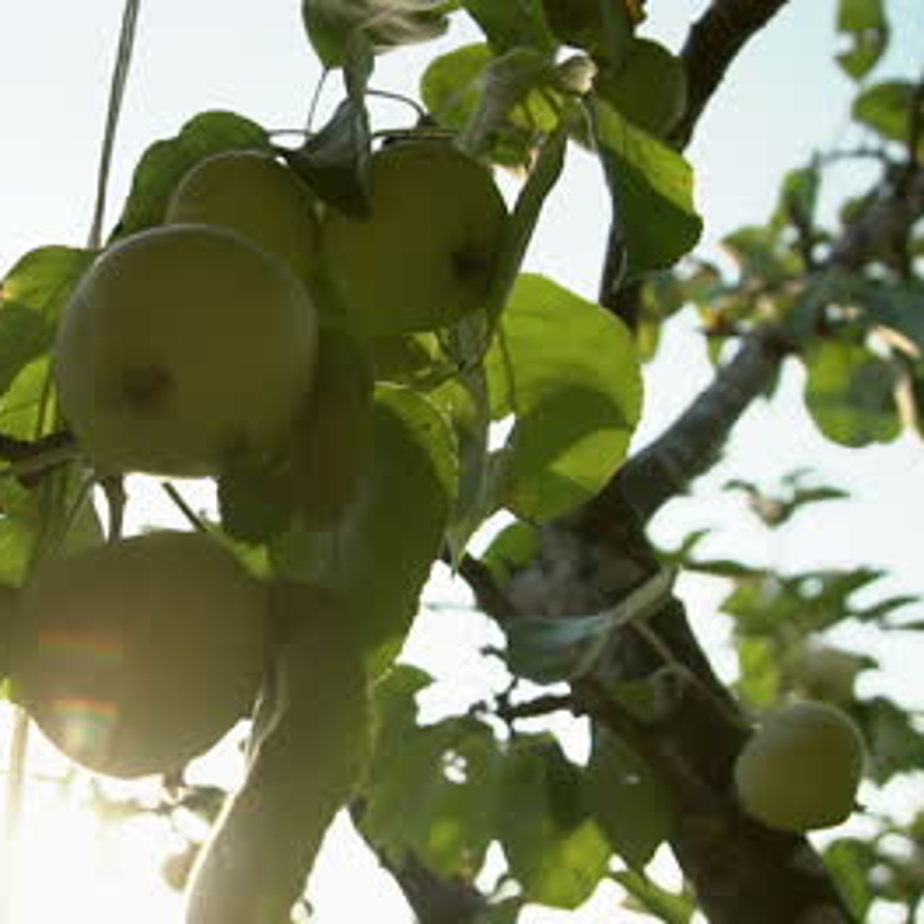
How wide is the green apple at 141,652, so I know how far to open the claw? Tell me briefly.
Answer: About 2.5 inches.
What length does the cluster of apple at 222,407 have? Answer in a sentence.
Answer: I'd put the cluster of apple at 222,407 at 6.5 inches.
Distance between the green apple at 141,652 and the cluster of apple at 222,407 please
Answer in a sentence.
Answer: They're about 2.5 inches apart.
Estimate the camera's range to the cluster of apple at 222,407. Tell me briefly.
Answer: Around 20.3 inches.
